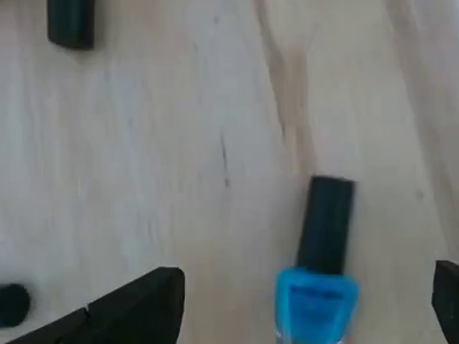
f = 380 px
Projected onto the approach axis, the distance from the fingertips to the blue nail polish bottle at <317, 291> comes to 0.8 centimetres.
